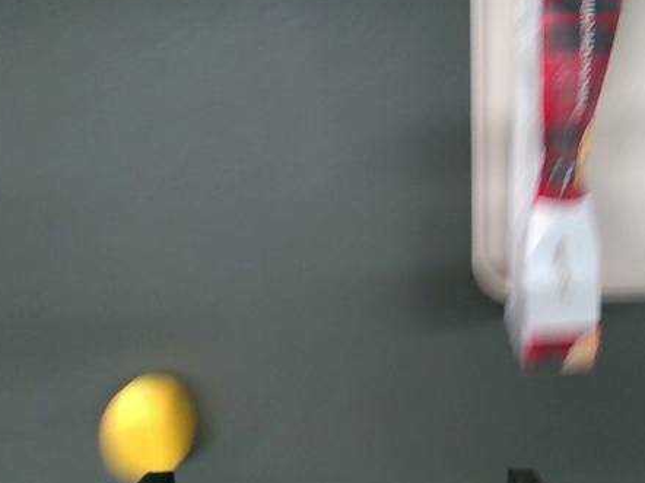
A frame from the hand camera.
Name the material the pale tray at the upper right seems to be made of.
Probably plastic.
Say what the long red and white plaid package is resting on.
The package is resting on the pale tray, with one end sticking out past its edge.
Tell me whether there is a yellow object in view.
Yes, there is a rounded yellow object at the lower left.
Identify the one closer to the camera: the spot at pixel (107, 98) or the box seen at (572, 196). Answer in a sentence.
The box seen at (572, 196) is closer.
